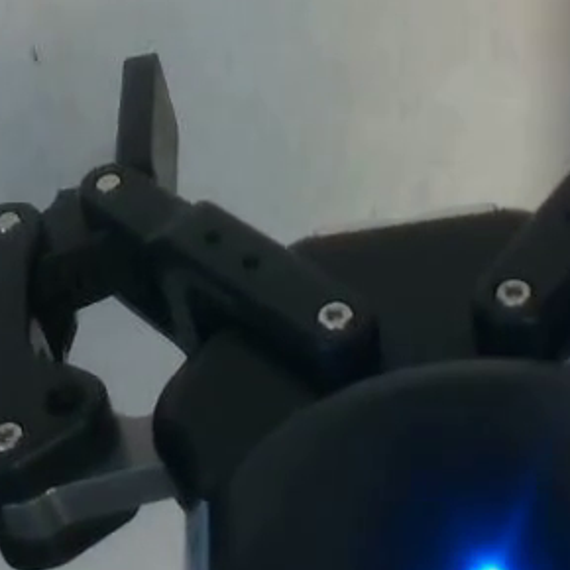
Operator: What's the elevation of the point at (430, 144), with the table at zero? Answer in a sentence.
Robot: The point at (430, 144) is 0.0cm above the table.
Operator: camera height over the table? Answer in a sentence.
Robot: The camera is 32.1cm above the table.
